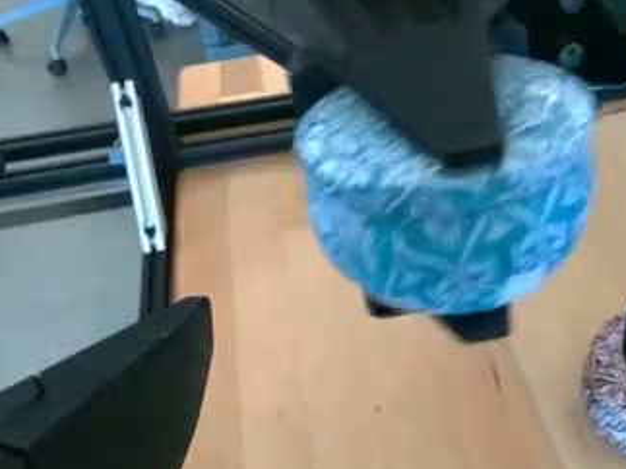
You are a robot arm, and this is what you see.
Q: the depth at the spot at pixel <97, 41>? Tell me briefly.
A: It's 541 millimeters away.
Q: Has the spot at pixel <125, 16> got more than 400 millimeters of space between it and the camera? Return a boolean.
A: True
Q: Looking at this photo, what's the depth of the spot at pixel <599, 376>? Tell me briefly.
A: Its depth is about 242 millimeters.
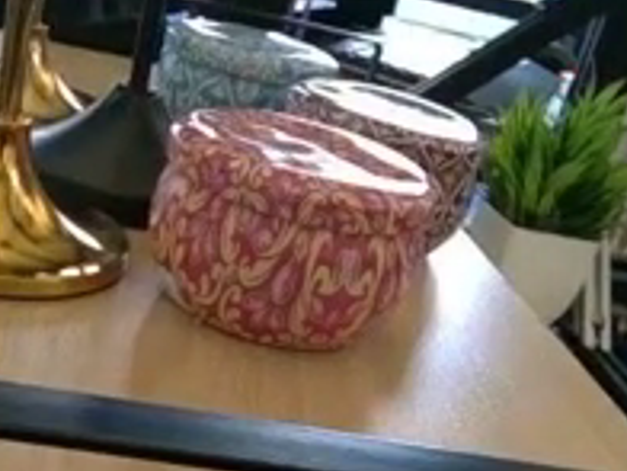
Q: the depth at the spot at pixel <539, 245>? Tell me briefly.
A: It's 725 millimeters away.
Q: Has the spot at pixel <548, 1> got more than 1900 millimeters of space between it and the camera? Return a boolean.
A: False
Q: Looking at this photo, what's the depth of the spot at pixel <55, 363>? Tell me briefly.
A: Its depth is about 206 millimeters.
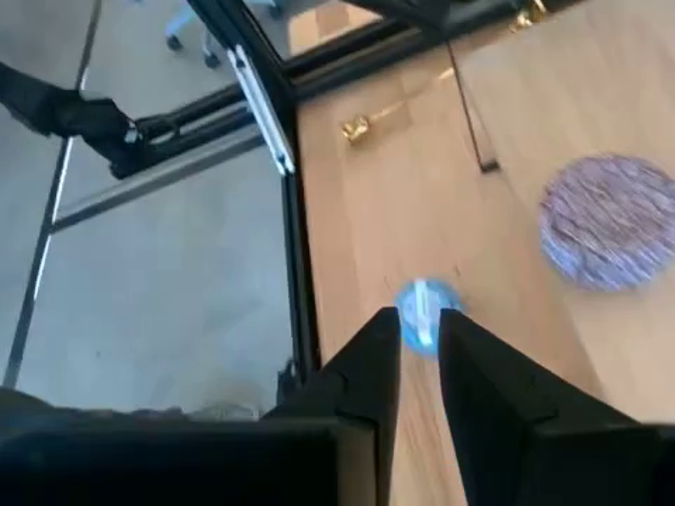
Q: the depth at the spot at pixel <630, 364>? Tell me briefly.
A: It's 202 millimeters away.
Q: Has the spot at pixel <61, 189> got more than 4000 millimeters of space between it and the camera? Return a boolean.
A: False
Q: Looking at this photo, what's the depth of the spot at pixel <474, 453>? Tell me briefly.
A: Its depth is about 76 millimeters.
